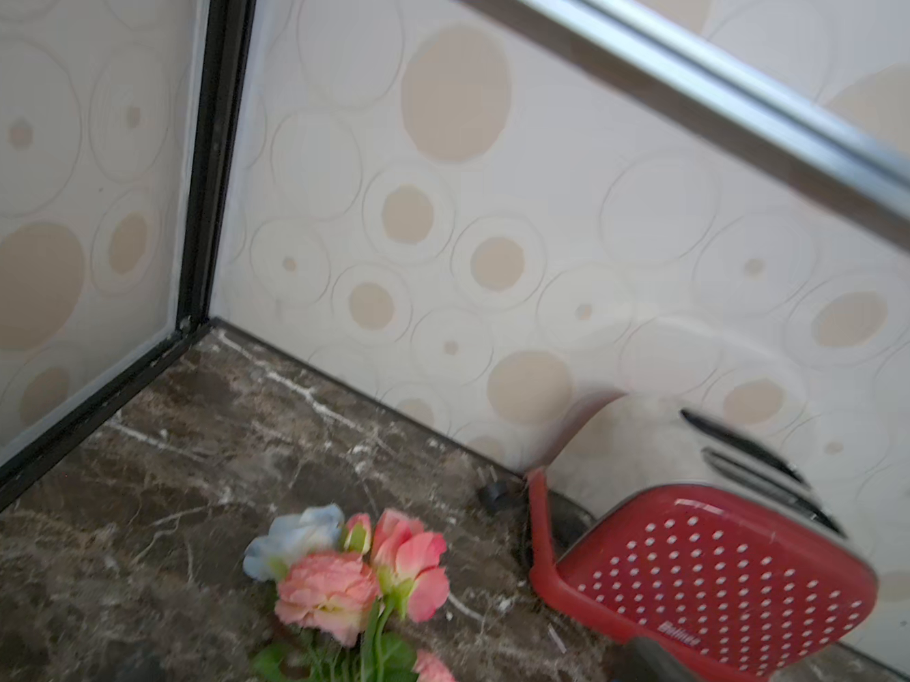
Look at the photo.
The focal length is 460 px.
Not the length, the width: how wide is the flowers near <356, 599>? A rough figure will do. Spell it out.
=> Six centimetres.
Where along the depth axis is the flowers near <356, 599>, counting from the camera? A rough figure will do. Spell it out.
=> Thirty-two centimetres.
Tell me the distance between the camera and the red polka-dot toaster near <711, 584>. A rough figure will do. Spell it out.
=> Forty centimetres.
